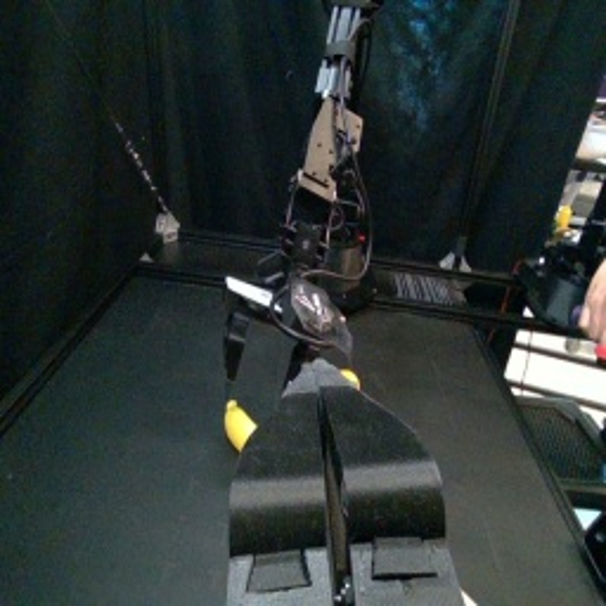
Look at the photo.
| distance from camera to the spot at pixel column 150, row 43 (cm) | 90.2 |
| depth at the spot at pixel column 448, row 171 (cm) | 97.6 |
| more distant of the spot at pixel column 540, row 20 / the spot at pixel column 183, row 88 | spot at pixel column 183, row 88 |
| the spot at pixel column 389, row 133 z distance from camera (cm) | 95.9 |
